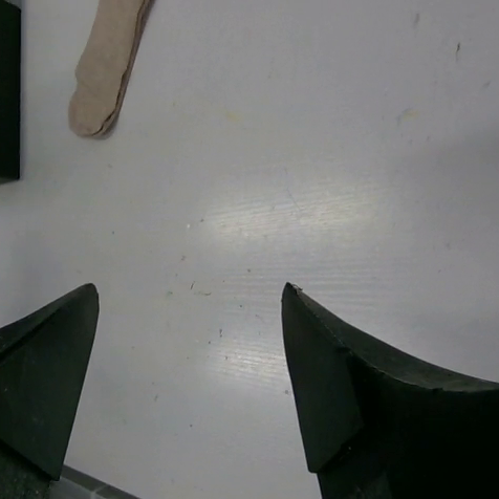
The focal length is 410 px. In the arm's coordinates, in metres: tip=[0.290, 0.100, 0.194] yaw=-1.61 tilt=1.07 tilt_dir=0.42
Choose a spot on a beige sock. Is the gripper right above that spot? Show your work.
Beige sock: pixel (106, 61)
Where the gripper would land: (360, 276)
Offset right in the picture: about -0.265 m
Offset up in the picture: about 0.230 m
Picture right, in the arm's axes = (cos(yaw), sin(yaw)) = (cos(-1.61), sin(-1.61)) = (-0.039, -0.999)
Picture up, in the arm's axes = (-sin(yaw), cos(yaw)) = (0.999, -0.039)
Move = offset right * picture right + offset up * picture up = -0.265 * (-0.039, -0.999) + 0.230 * (0.999, -0.039) = (0.240, 0.256) m
Target = tip + move = (0.290, 0.100) + (0.240, 0.256) = (0.530, 0.356) m
Distance to move = sqrt(0.240^2 + 0.256^2) = 0.351 m
Lined up (within 0.02 m)? 0.351 >= 0.02, so no
